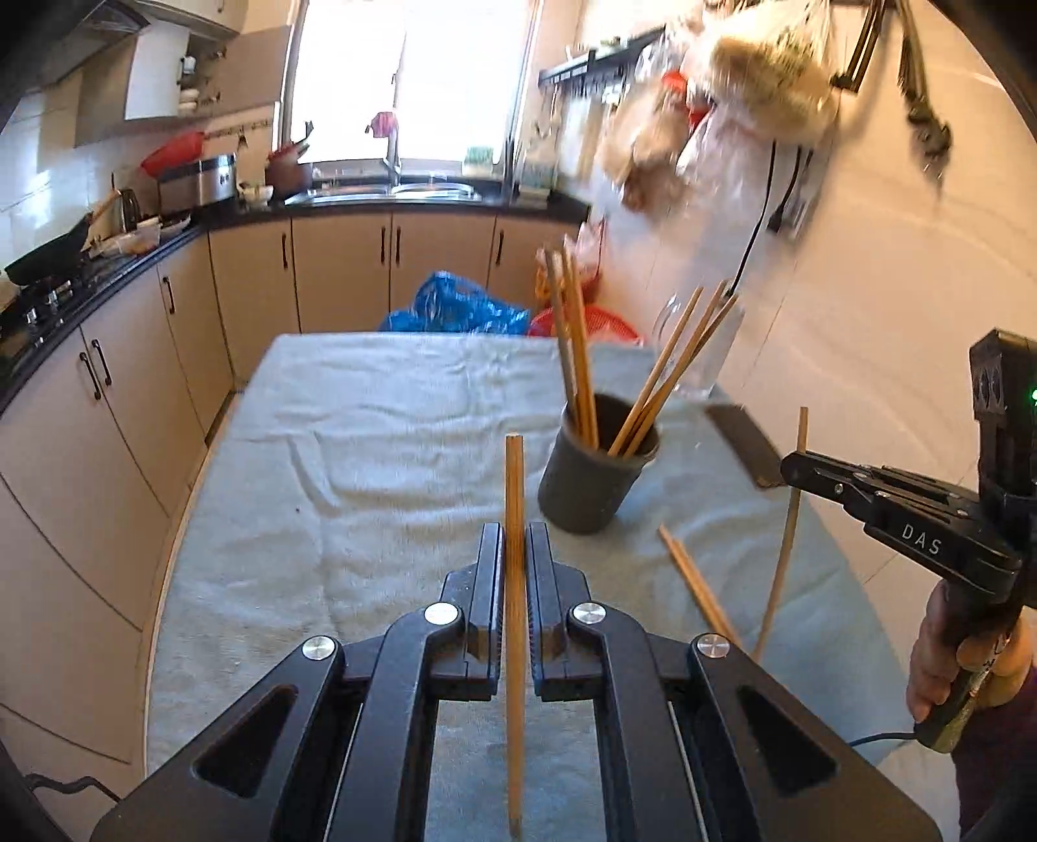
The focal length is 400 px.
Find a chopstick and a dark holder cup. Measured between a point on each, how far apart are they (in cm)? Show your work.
Chopstick: at (700, 589), depth ≈ 30.8 cm
Dark holder cup: at (584, 486), depth ≈ 30.8 cm
Difference in the image plane ≈ 14.7 cm
Depth difference = 30.8 - 30.8 = 0.0 cm
Distance = sqrt(difference in the image plane^2 + depth difference^2) = sqrt(14.7^2 + 0.0^2) = 14.7 cm
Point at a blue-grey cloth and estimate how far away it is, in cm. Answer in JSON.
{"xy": [354, 480], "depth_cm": 34.4}
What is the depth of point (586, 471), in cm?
29.7
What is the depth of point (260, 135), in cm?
115.0
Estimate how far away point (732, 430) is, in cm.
50.3
